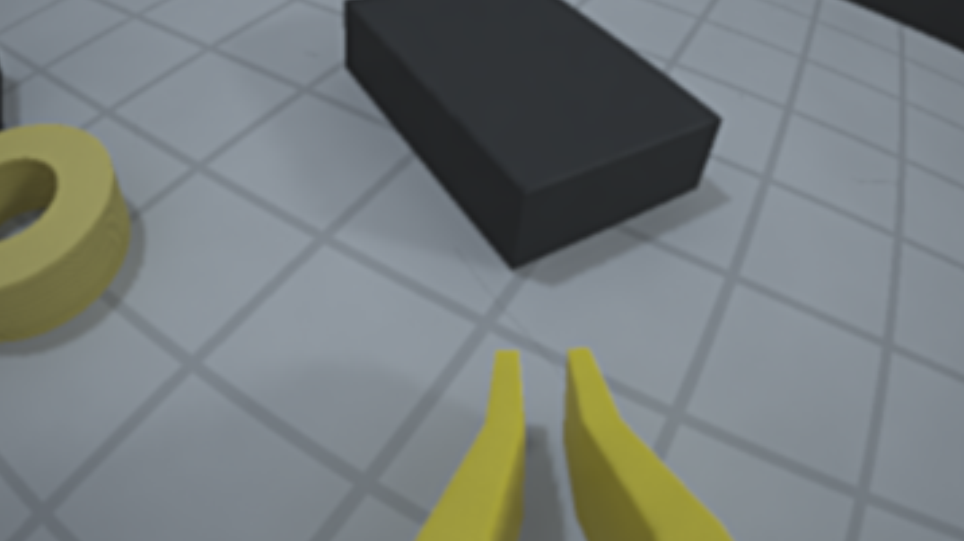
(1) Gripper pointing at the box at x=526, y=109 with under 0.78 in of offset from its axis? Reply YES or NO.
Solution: NO.
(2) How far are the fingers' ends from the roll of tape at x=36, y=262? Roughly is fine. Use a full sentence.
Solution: Measured from the fingertips, the roll of tape at x=36, y=262 is 12 cm away.
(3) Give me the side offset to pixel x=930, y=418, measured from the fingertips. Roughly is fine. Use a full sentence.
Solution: The side offset from the fingertips to pixel x=930, y=418 works out to 10 cm right.
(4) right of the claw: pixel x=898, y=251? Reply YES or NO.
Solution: YES.
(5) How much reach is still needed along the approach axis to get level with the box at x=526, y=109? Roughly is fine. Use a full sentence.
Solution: The box at x=526, y=109 lies ahead of the gripper tips, along the gripper axis, by 6 cm.
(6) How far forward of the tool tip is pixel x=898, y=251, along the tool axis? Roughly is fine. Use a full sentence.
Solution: Along where the gripper points, the separation between its tips and pixel x=898, y=251 is 6 cm.
